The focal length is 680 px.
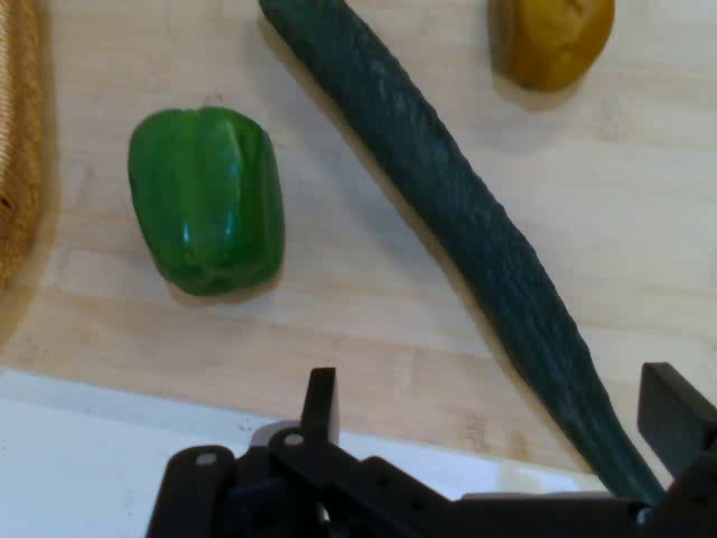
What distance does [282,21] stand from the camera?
36.1 cm

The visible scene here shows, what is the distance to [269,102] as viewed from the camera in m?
0.392

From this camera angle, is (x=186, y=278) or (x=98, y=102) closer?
(x=186, y=278)

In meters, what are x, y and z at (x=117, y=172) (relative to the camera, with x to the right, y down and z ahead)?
(-0.141, -0.056, 0.397)

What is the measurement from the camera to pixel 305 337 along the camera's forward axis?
0.363 m

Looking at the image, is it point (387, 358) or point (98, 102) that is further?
point (98, 102)

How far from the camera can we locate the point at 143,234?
0.329 metres

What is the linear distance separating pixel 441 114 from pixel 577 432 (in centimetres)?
17.9

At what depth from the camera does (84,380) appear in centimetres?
37.5

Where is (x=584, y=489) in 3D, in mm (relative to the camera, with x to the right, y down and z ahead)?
(107, 106, 327)

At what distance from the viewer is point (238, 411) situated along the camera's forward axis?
359mm

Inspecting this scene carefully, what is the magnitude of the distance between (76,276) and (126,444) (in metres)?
0.100

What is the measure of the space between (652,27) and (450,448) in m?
0.247

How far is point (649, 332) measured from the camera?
0.340 metres

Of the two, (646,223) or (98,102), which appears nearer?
(646,223)

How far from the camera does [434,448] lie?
0.342m

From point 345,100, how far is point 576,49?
4.49 inches

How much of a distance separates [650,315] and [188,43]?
11.73 inches

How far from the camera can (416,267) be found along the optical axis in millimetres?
363

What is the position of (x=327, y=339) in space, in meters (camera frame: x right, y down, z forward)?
(-0.017, 0.038, 0.361)

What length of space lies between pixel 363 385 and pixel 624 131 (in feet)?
0.626
